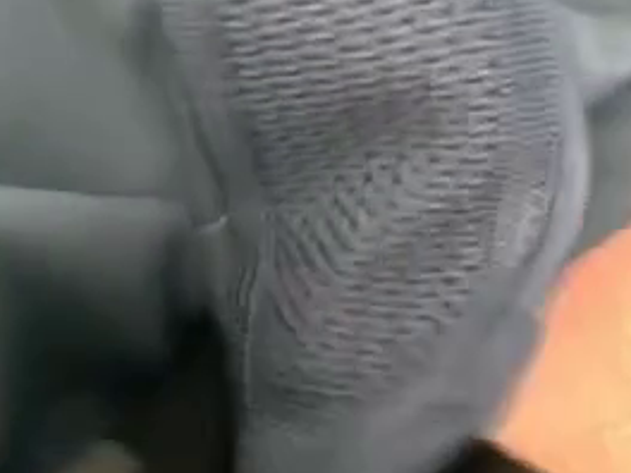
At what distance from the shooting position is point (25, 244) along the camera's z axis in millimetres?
90

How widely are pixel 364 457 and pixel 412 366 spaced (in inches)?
0.44

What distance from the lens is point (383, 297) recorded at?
84 mm

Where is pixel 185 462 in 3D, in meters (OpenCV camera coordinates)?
(-0.012, 0.020, 0.069)

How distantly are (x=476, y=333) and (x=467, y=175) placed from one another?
0.056ft

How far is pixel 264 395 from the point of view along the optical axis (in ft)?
0.270

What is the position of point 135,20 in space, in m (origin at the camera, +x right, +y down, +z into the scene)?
(-0.023, -0.028, 0.096)

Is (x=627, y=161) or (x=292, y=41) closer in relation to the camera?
(x=292, y=41)

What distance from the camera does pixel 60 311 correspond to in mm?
92

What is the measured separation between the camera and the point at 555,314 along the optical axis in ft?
0.320

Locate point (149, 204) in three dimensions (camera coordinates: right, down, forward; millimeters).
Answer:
(-21, -4, 95)

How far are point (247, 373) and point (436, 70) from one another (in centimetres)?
3.8

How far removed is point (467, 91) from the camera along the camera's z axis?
86 millimetres

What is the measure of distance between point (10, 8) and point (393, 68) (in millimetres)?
51

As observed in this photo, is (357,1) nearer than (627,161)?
Yes

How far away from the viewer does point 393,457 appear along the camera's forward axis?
7.6cm

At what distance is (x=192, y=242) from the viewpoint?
3.70 inches

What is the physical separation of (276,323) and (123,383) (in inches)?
0.99

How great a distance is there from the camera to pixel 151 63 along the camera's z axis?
9.6cm
